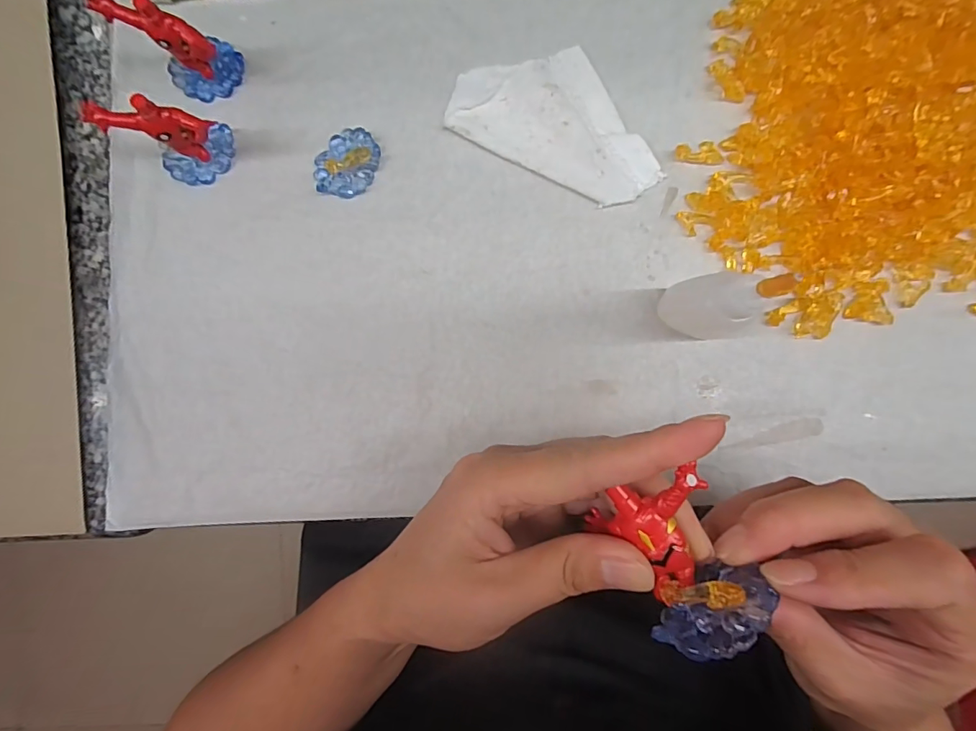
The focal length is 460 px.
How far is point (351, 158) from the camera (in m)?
0.230
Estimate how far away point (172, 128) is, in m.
0.203
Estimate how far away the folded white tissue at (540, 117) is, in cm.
23.1
